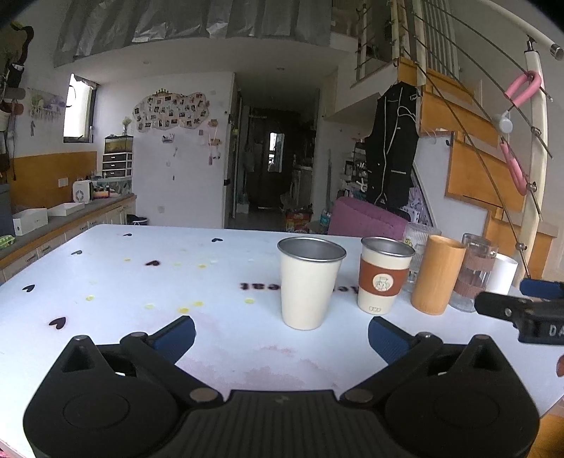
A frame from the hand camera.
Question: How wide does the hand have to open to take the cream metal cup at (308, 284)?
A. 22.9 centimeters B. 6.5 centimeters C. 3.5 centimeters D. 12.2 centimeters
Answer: B

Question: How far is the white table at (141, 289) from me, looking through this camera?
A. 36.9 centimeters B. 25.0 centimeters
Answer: A

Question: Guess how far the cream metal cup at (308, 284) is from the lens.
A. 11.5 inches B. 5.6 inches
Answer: A

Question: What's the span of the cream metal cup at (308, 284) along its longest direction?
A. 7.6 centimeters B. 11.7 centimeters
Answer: B

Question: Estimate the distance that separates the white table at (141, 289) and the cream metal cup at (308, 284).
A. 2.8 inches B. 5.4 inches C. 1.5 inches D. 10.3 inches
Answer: D

